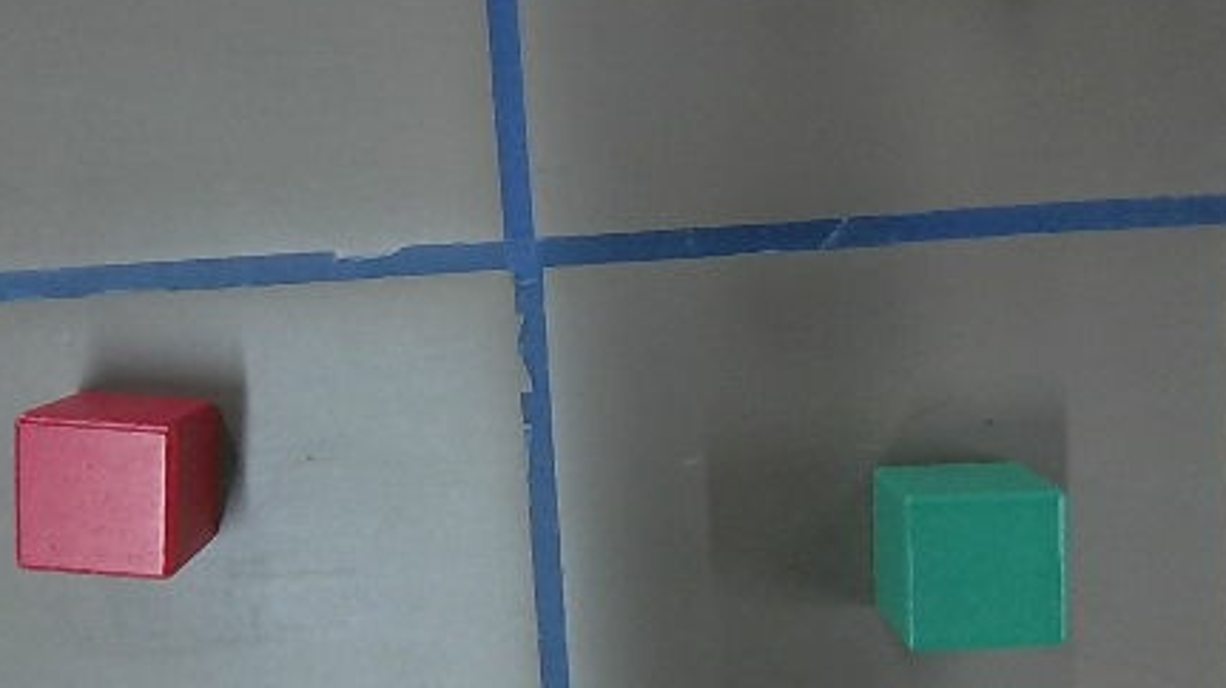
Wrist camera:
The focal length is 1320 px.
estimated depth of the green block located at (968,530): 16 in
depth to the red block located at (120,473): 16 in
